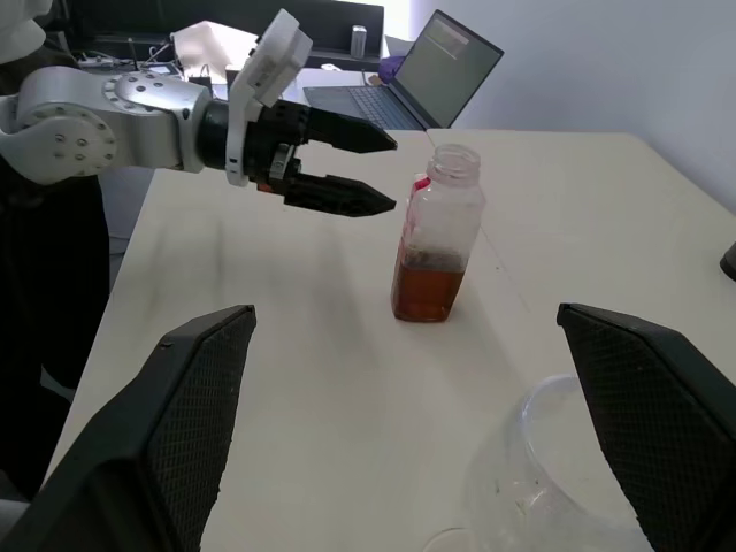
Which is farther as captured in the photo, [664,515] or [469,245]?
[469,245]

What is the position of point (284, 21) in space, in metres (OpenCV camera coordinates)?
(-0.046, -0.151, 0.267)

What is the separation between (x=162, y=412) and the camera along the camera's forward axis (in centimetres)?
6.1

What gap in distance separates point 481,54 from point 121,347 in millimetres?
880

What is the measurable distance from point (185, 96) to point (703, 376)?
0.320 meters

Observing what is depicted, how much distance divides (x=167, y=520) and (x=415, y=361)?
328 mm

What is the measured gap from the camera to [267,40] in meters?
0.261

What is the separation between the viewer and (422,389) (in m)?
0.360

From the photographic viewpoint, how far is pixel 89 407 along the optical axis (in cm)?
31.7

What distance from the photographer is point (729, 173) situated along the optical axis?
2.108ft

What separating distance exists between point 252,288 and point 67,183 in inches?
6.51

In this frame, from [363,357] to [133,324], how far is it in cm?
19.2

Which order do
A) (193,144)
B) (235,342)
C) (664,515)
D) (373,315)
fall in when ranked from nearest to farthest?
(664,515)
(235,342)
(193,144)
(373,315)

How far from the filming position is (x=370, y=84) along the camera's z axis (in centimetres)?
115.5

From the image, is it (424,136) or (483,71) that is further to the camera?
(483,71)

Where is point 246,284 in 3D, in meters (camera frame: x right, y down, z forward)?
(-0.106, 0.008, 0.419)

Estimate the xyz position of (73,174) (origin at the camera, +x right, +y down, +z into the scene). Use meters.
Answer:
(-0.195, -0.069, 0.303)

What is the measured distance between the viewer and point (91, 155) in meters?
0.295

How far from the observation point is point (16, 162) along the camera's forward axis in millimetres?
289

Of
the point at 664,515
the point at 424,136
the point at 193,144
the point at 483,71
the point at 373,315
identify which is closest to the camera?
the point at 664,515

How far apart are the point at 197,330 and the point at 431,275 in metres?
0.306

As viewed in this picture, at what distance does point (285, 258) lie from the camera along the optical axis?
451 millimetres
